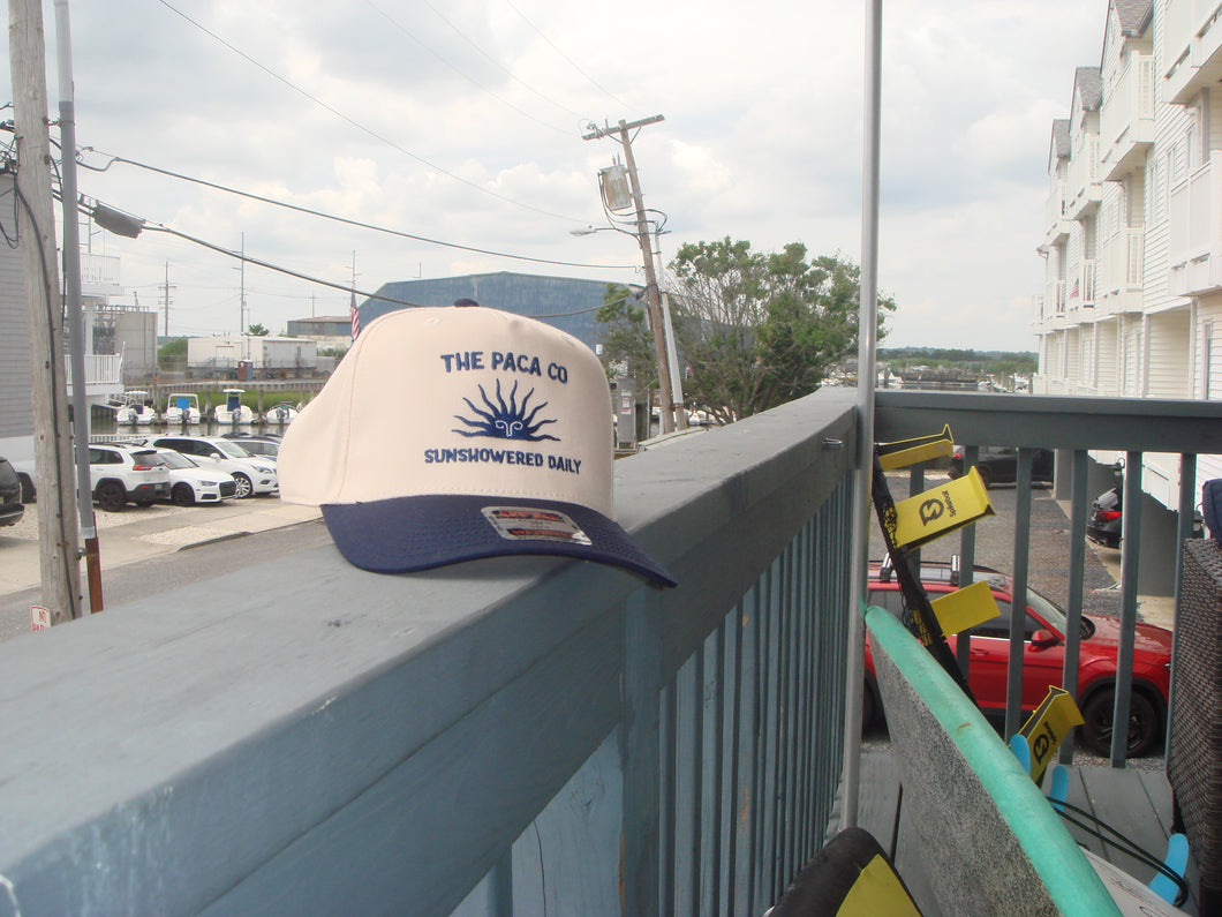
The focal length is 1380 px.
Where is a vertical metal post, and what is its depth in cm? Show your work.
Location: (1128, 607)
Edge pixels: (1118, 766), (1136, 452)
Apparent size = sqrt((1136 - 1118)^2 + (766 - 452)^2) = 315 px
Physical size ≈ 85.0 cm
Distance from the camera = focal length * physical size / apparent size = 1380 * 85.0 / 315 = 372.4 cm
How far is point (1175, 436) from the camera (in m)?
3.756
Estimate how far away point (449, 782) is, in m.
2.223
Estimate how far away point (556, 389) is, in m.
2.529
